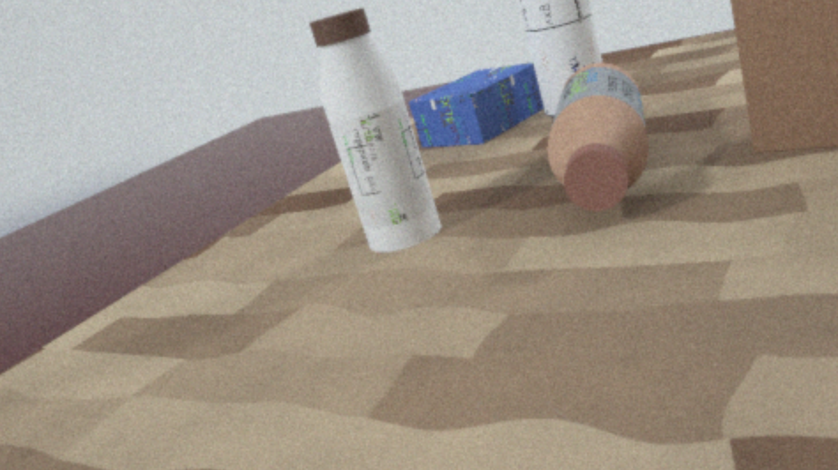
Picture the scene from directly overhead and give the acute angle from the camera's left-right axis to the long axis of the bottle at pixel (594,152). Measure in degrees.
76

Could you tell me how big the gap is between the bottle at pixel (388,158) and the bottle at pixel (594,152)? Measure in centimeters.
7.0

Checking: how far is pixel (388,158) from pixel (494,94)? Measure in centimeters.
21.6

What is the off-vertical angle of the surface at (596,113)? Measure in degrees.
65

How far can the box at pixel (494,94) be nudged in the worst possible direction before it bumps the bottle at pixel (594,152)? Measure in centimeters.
9.3

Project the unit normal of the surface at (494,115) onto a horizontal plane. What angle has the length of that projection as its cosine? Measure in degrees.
0

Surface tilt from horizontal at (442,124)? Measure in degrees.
90

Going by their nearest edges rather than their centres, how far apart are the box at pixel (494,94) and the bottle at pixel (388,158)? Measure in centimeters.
15.1

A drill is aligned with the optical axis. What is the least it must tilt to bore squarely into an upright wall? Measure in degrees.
19

